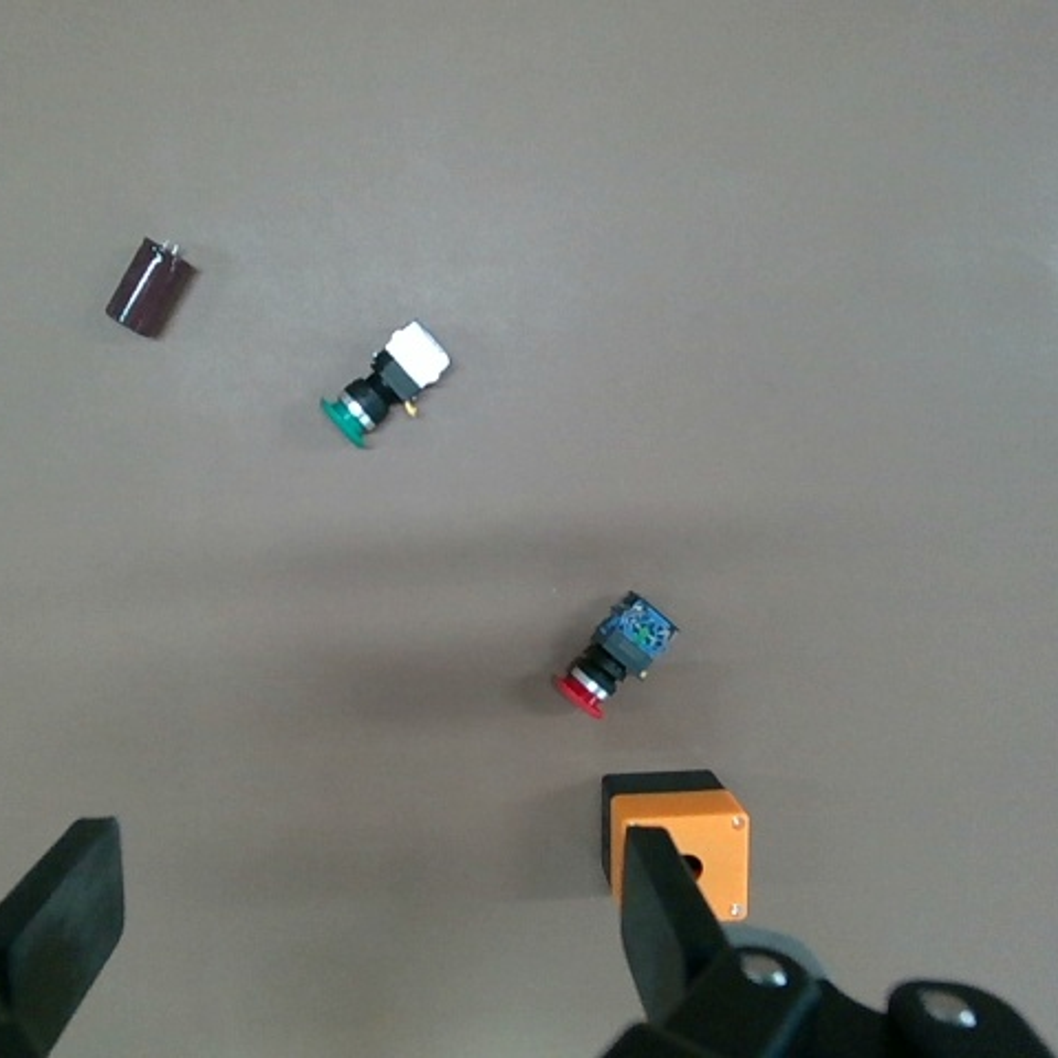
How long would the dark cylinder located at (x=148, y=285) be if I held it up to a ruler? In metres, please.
0.054
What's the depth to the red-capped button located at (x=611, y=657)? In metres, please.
0.539
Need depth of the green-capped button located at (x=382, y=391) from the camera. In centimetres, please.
50.7
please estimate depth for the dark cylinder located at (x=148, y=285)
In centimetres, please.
49.6
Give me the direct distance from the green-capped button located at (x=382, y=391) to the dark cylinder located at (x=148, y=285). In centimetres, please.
14.9
